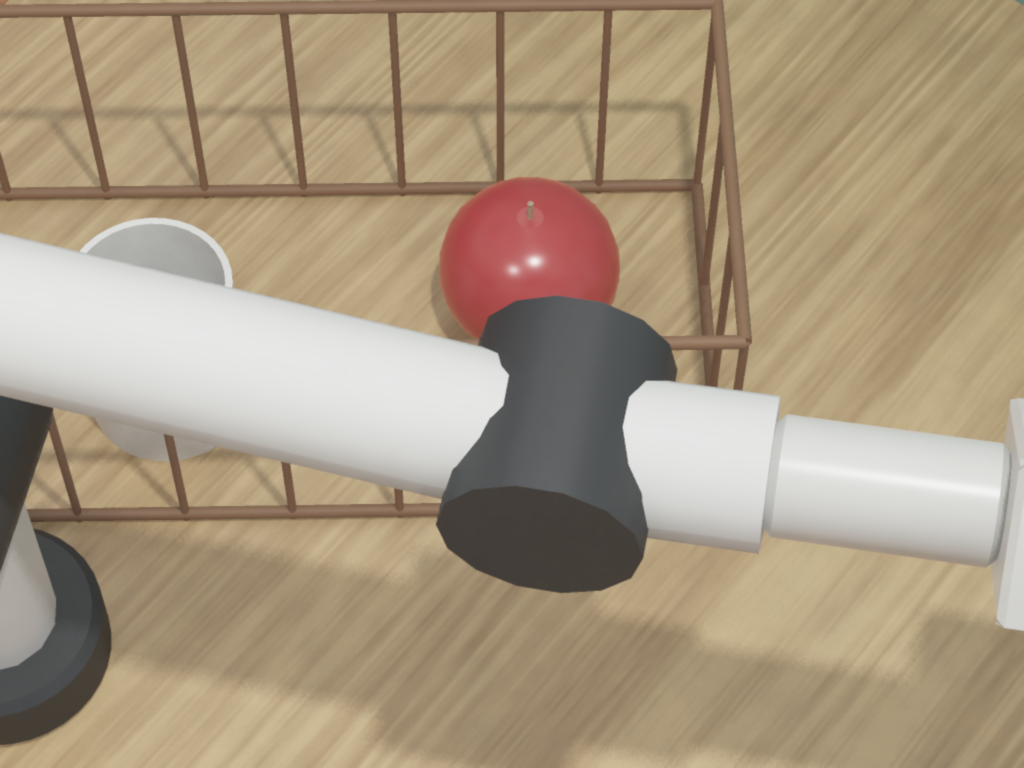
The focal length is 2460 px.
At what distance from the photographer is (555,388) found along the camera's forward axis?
78.6cm

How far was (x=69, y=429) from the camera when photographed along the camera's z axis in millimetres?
1101

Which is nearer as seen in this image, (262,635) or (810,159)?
(262,635)

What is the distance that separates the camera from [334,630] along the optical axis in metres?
1.05

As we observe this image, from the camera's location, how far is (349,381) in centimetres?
78.7

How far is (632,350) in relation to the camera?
801 millimetres

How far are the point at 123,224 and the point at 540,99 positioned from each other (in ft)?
0.80

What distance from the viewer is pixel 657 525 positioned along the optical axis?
2.602 feet

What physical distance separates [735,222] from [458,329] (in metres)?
0.18

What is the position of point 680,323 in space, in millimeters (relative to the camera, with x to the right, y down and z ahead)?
(78, -28, 1133)

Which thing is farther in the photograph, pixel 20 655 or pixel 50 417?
pixel 20 655

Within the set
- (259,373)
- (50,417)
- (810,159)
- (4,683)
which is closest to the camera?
(259,373)

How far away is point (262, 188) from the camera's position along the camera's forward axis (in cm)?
116.6

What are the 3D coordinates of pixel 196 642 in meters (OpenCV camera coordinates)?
(-0.134, 0.110, 1.045)

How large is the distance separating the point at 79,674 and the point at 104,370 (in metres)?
0.25

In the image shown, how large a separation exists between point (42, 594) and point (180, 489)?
9.1cm

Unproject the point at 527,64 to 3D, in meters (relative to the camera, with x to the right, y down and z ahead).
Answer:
(0.008, -0.158, 1.216)

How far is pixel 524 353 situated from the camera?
2.615 ft

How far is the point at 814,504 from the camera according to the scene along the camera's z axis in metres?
0.78

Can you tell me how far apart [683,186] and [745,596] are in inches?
8.55

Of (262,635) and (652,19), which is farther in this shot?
(652,19)

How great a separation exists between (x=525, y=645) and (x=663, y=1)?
283mm

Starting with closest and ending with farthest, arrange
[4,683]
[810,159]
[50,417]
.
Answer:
1. [50,417]
2. [4,683]
3. [810,159]
